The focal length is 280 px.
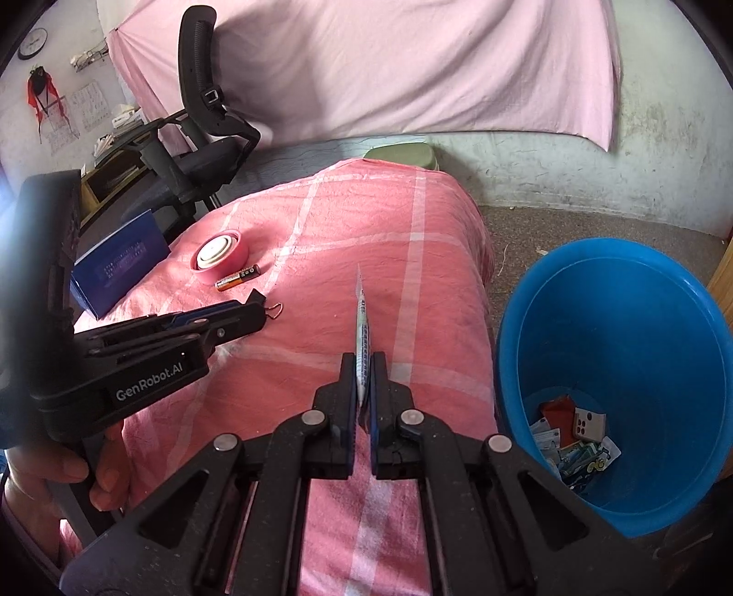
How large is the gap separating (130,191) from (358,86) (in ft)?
3.155

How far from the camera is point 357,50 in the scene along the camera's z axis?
64.3 cm

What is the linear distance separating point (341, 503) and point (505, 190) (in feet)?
3.710

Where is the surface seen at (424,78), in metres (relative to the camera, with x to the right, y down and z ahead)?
(0.195, -0.661, 0.670)

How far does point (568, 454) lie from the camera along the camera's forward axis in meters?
0.260

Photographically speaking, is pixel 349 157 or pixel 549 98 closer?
pixel 549 98

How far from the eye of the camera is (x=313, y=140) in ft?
3.091

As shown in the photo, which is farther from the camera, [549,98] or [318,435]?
[549,98]

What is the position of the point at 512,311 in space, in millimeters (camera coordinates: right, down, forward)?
(114, 15, 190)

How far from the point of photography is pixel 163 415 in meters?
0.125

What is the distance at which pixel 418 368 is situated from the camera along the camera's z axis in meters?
0.120

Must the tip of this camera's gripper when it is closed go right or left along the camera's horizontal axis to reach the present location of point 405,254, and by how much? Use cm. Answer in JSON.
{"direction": "right", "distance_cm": 2.7}

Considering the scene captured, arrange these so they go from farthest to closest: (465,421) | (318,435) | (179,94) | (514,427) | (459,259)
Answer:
1. (179,94)
2. (459,259)
3. (514,427)
4. (465,421)
5. (318,435)

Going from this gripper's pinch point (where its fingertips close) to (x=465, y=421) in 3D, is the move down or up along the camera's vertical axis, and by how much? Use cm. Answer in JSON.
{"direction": "down", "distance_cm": 1.9}

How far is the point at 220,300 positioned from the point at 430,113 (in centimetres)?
87.9

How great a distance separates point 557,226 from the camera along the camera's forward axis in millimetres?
860

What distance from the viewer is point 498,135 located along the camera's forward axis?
0.777 meters

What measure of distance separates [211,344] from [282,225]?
15.2 centimetres

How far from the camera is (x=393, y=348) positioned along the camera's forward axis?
0.423 ft

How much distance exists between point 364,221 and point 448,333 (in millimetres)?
119

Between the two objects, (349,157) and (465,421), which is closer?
(465,421)

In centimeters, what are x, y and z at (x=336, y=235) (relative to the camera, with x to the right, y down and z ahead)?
(-1.9, -4.4, 21.2)

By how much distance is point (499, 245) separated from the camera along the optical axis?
0.871 m

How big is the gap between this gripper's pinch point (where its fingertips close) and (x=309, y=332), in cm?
3.7

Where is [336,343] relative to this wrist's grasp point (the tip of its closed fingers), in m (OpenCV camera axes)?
(-0.013, -0.011, 0.009)

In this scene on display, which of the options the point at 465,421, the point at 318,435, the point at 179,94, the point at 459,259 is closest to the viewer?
the point at 318,435

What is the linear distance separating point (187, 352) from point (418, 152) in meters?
0.866
